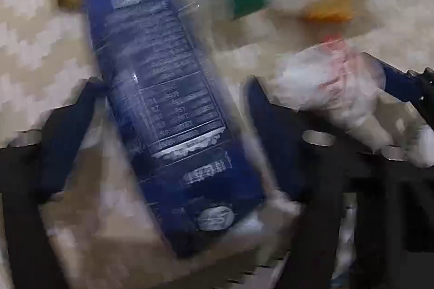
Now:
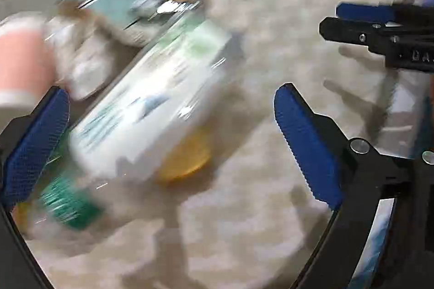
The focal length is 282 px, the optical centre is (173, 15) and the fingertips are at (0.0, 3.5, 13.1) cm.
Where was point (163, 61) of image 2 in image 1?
out of view
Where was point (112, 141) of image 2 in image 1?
out of view
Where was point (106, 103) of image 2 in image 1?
out of view
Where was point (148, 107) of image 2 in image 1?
out of view
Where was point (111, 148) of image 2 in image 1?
out of view
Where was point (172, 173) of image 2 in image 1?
[321, 10]
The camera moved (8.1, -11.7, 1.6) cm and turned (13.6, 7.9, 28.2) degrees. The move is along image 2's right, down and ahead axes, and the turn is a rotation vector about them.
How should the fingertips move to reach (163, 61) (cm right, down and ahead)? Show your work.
In image 1: out of view, so can't triangulate
Depth ≈ 17.3 cm
Right of the camera = (x − centre x) × depth / focal length = (163 − 173) × 17.3 / 282 = -0.6 cm
Down from the camera = (y − centre y) × depth / focal length = (61 − 15) × 17.3 / 282 = 2.8 cm
From the fingertips = (right, down, depth) − fingertips = (-0.6, 2.8, 17.3) − (0.0, 3.5, 13.1) = (-0.6, -0.7, 4.2) cm
Between the fingers? no
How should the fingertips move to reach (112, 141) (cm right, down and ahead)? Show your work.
In image 1: out of view, so can't triangulate
Depth ≈ 15.1 cm
Right of the camera ≈ -3.6 cm
Down from the camera ≈ 7.5 cm
From the fingertips = (right, down, depth) − fingertips = (-3.6, 7.5, 15.1) − (0.0, 3.5, 13.1) = (-3.6, 4.0, 2.0) cm
Between the fingers? no
